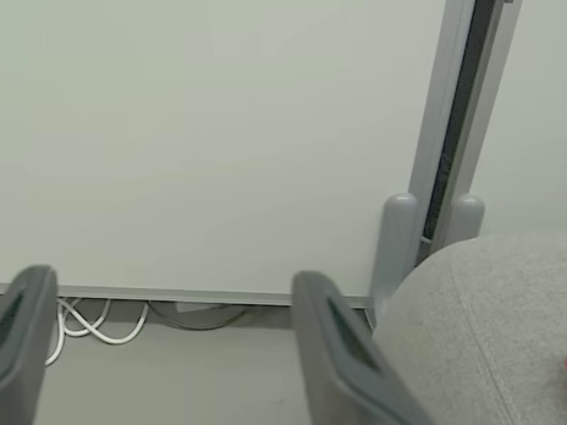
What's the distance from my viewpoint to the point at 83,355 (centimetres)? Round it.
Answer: 80 centimetres.
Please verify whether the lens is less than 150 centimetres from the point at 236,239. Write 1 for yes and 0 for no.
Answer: 1
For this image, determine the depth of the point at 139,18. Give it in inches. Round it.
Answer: 26 inches.
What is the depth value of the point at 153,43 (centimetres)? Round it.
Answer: 66 centimetres.
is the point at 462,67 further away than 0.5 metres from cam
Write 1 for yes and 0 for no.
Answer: 1
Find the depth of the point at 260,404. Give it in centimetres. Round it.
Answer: 75 centimetres.
